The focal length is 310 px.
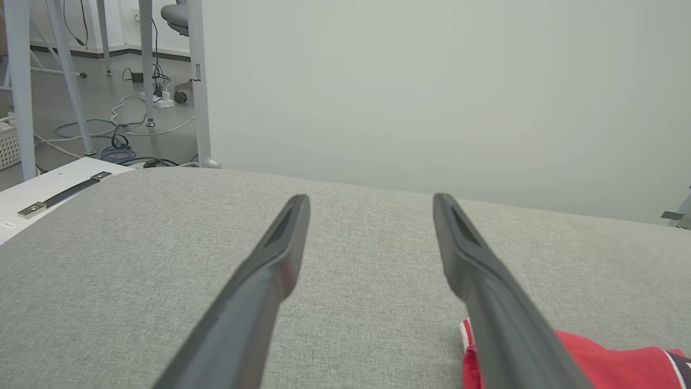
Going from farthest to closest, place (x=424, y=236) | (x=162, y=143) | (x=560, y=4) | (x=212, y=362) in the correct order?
(x=162, y=143) → (x=560, y=4) → (x=424, y=236) → (x=212, y=362)

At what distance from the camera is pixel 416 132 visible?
680mm

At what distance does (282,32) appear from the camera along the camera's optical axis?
59.5cm

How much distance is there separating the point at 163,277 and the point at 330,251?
0.504 feet

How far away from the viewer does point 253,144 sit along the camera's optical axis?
72.2 centimetres

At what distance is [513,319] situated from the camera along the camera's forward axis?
63mm

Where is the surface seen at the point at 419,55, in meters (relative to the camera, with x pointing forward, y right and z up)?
(0.599, 0.144, 0.273)

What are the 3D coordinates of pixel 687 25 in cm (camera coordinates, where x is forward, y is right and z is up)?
(52.9, 66.0, 32.5)

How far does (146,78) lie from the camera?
139.2cm

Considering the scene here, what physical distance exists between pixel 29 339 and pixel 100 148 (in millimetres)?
1306

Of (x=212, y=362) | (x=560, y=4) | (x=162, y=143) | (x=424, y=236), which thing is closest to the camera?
(x=212, y=362)

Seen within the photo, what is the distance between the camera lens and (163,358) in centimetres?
22.1

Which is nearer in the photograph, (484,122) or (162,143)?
(484,122)

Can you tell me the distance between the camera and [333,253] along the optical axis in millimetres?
329

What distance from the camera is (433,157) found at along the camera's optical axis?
2.321 feet

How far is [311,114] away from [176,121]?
4.129 feet

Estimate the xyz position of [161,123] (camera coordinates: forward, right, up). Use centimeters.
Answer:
(156.6, -92.0, 35.4)

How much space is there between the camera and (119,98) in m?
1.809

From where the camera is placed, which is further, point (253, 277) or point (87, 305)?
point (87, 305)

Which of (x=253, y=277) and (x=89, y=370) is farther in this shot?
(x=89, y=370)

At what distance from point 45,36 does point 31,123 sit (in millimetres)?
1953

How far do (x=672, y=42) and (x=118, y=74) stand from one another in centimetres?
286.3

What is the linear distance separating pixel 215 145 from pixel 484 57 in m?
0.611
